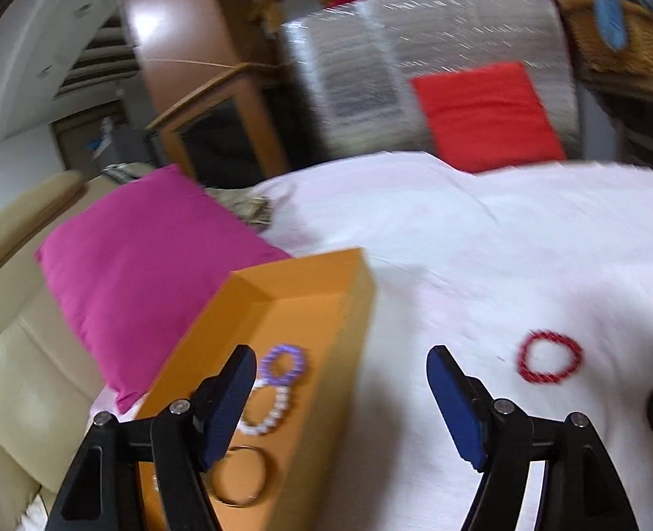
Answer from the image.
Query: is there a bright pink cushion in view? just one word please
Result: yes
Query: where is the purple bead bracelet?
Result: the purple bead bracelet is inside the orange-yellow box.
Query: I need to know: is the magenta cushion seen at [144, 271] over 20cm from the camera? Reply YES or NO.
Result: YES
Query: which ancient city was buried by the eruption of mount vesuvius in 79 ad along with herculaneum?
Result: pompeii was buried by that eruption along with herculaneum.
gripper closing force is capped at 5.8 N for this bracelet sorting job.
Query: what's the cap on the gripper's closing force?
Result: the closing force is capped at 5.8 N.
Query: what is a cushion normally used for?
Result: a cushion is normally used to make sitting or leaning more comfortable.
